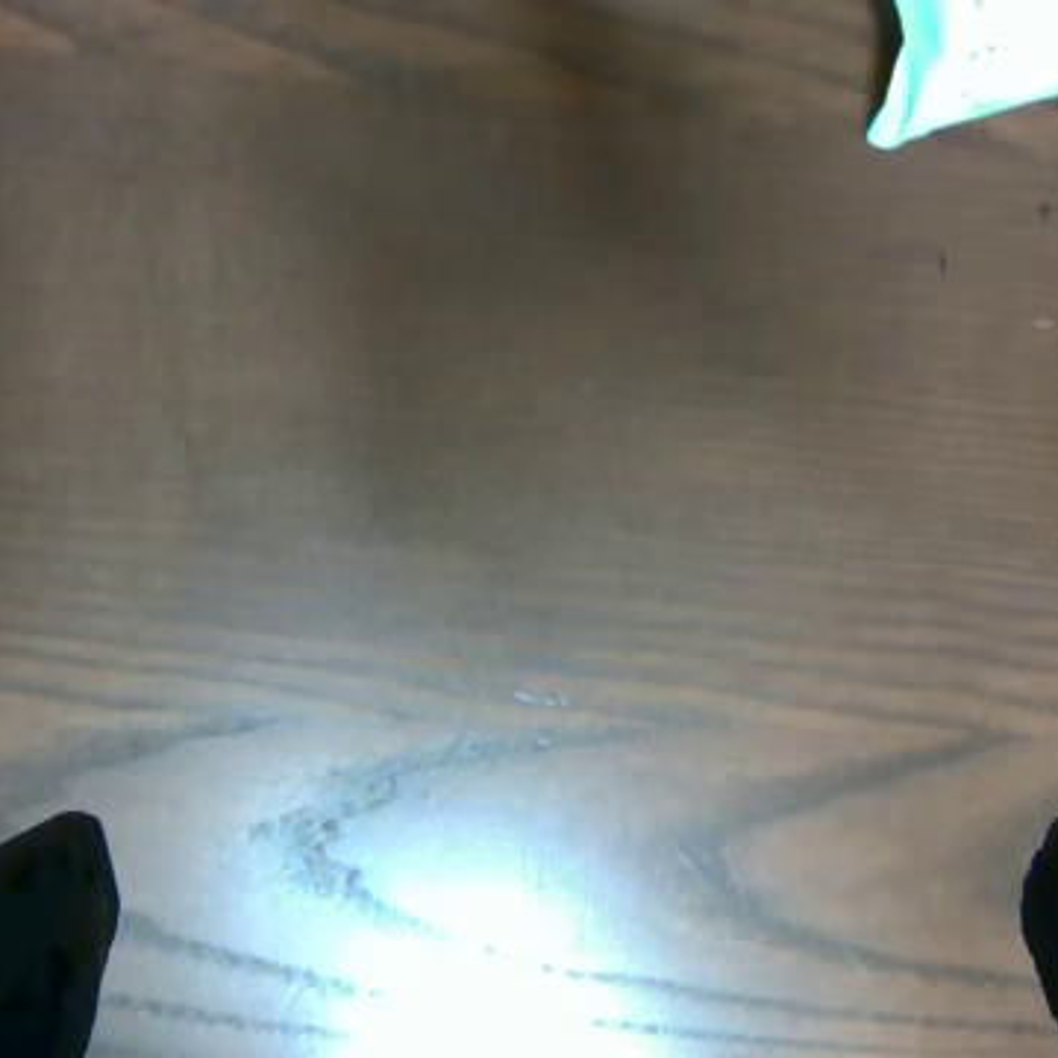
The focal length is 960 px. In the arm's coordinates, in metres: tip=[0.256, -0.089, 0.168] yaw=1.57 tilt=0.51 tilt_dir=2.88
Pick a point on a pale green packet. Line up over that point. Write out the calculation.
Pale green packet: pixel (994, 54)
Spot straight below the gripper: (474, 669)
Gap right in the picture ≈ 0.155 m
Gap up in the picture ≈ 0.187 m
Picture right, in the arm's axes = (cos(yaw), sin(yaw)) = (cos(1.57), sin(1.57)) = (0.001, 1.000)
Picture up, in the arm's axes = (-sin(yaw), cos(yaw)) = (-1.000, 0.001)
Move = gap right × picture right + gap up × picture up = 0.155 × (0.001, 1.000) + 0.187 × (-1.000, 0.001) = (-0.187, 0.155) m
New position = tip + move = (0.256, -0.089) + (-0.187, 0.155) = (0.069, 0.066) m
Distance to move = √((-0.187)² + 0.155²) = 0.243 m
Lined up already (within 0.02 m)? 0.243 ≥ 0.02, so no
